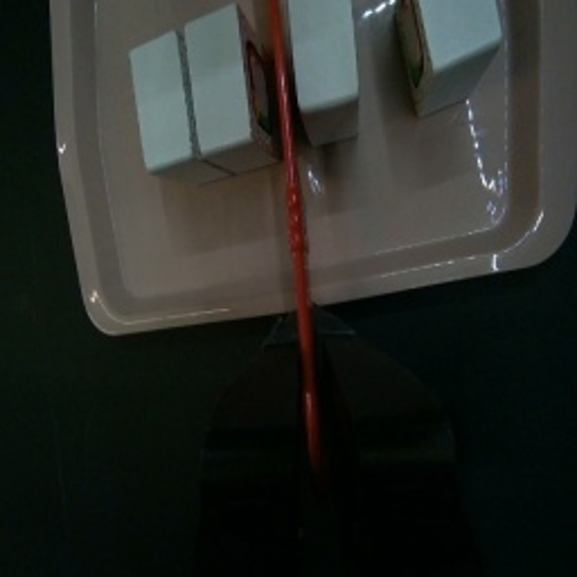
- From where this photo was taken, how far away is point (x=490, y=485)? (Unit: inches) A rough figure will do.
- 6 in.
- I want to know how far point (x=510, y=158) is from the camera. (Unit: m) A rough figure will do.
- 0.13 m.
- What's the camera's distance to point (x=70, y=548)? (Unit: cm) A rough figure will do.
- 19 cm.
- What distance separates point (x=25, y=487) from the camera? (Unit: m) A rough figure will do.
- 0.20 m.
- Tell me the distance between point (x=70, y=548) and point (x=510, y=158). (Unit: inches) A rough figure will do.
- 10 in.
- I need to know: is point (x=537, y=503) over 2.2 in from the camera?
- Yes.
